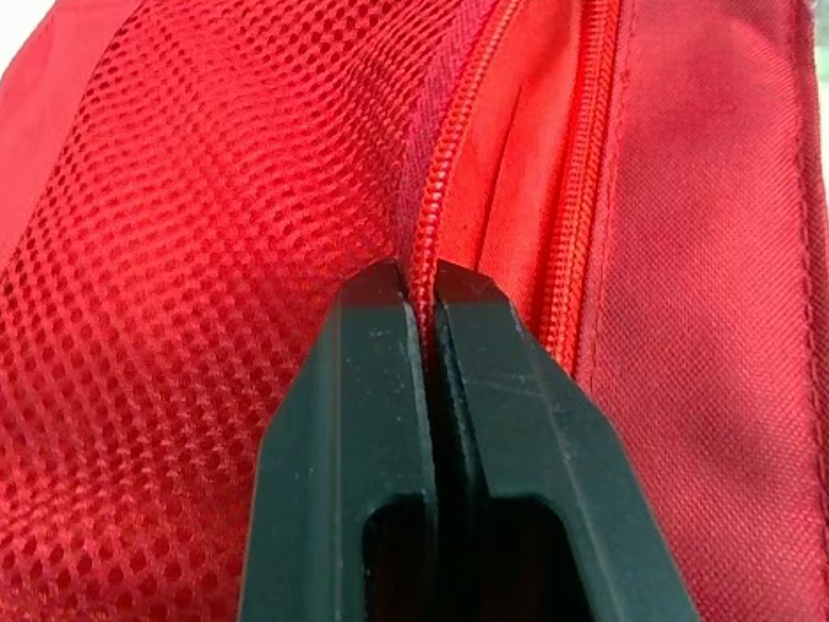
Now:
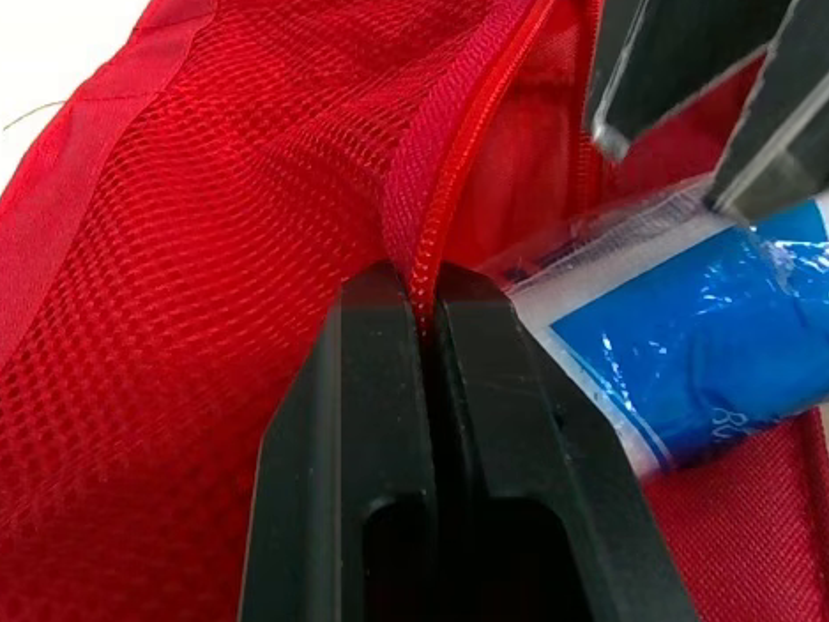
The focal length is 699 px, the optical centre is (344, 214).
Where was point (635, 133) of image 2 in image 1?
moved
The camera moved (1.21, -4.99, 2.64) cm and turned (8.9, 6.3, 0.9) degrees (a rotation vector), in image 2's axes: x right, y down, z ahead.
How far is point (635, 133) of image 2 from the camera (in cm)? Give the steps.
Match in image 1: it moved, so can't triangulate
Estimated depth ≈ 8.4 cm
